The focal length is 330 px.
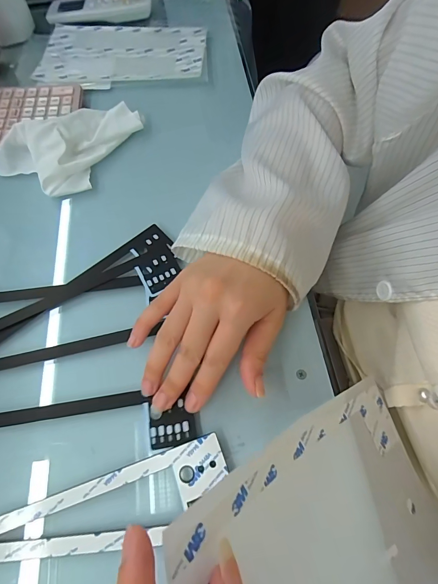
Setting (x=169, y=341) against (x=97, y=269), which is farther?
(x=97, y=269)

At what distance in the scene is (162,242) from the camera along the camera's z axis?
317 millimetres

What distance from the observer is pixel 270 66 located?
117.0cm

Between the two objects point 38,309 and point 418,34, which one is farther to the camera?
point 38,309

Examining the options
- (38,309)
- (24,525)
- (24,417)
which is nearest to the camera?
(24,525)

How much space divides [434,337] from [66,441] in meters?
0.281

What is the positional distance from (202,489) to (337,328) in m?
0.215

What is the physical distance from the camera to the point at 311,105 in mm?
302

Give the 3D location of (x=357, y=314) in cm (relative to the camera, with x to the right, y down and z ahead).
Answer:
(14.1, 2.2, 35.8)

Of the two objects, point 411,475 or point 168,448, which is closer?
point 168,448

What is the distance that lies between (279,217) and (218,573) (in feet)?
0.659

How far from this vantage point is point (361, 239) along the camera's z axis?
1.050ft

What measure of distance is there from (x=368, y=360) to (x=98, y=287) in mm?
265

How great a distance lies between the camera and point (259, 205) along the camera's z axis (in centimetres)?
25.2

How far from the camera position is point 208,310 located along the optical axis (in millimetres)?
228

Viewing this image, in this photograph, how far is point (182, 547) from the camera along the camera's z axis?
0.433 ft

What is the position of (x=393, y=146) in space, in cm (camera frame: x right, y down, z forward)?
(14.8, -12.5, 29.2)

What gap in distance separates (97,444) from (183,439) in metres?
0.063

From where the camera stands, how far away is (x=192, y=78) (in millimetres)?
417

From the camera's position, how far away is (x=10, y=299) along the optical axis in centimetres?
28.8

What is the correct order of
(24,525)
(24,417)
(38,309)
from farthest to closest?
(38,309) > (24,417) > (24,525)

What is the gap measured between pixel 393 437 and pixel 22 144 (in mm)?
460

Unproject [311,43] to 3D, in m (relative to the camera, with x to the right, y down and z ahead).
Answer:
(0.319, -0.861, 1.142)
